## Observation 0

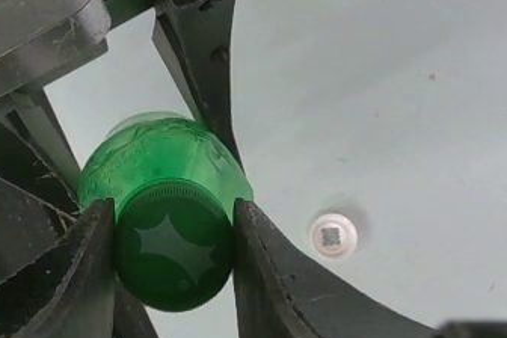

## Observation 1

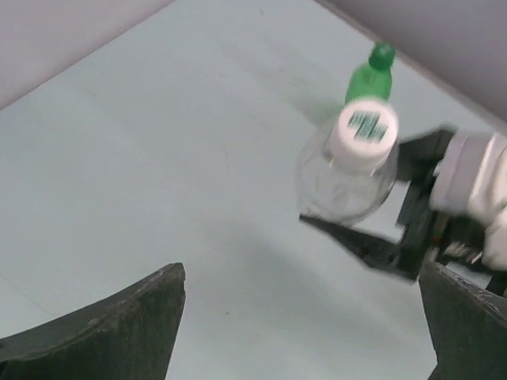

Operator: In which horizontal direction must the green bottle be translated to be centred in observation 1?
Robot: left
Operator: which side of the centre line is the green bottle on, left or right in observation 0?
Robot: left
